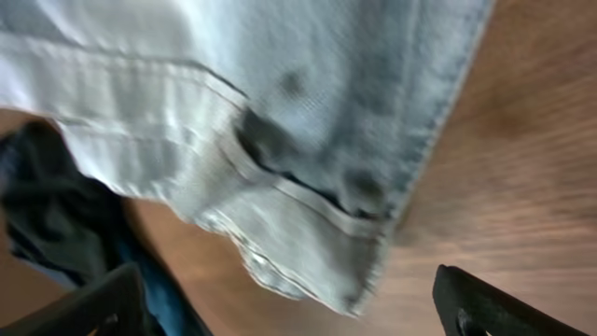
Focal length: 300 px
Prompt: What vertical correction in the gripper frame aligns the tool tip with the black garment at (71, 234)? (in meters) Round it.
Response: down by 0.14 m

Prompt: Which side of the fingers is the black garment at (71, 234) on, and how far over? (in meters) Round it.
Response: left by 0.26 m

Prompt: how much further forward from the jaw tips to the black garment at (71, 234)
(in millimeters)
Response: approx. 206 mm

